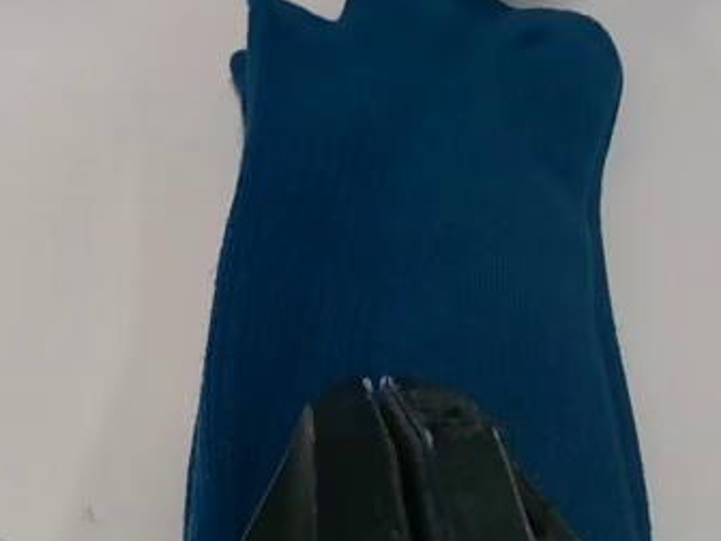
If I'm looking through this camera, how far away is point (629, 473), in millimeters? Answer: ~137 mm
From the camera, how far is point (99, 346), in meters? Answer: ~0.166 m
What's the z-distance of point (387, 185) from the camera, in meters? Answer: ~0.170 m
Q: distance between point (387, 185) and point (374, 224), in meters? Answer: ~0.013 m
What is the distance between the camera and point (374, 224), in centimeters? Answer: ~16.0 cm
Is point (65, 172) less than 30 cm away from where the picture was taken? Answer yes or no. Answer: yes
